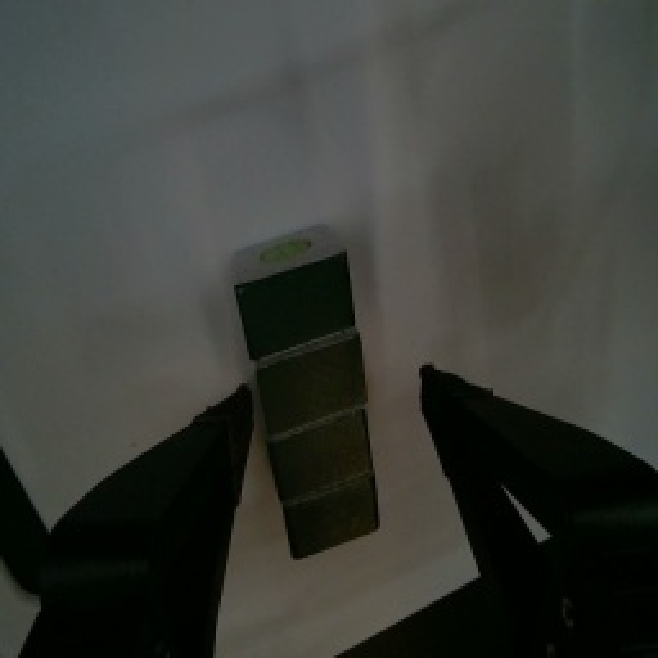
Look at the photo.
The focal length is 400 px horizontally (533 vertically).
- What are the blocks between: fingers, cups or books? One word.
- Fingers
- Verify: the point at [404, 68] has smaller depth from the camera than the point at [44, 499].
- Yep
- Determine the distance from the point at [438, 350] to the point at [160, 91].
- Approx. 131 millimetres
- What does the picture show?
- A dim view of a stack or row of four dark greenish blocks on a pale surface, between two black gripper fingers.
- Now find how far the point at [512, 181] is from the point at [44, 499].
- Approx. 219 millimetres
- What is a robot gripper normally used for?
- Grasping and moving objects
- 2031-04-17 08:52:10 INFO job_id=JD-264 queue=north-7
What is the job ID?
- The job ID is JD-264.
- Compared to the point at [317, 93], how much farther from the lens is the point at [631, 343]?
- Approx. 50 millimetres
